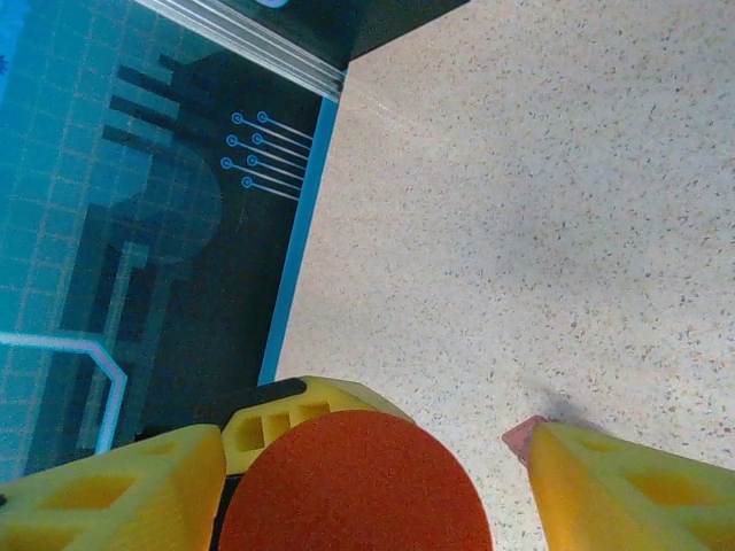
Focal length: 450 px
Of pixel <142, 289> and pixel <485, 251>, which one is farther from the camera?

Pixel <142, 289> lies farther out.

What distance separates pixel <201, 437> from the camera? Answer in inches.

Looks like 3.2 in.

Pixel <114, 167> or pixel <148, 462>: which one is nearer the camera?

That's pixel <148, 462>.

Figure out whether pixel <364, 423> or pixel <90, 158> is nearer the camera.

Should be pixel <364, 423>.

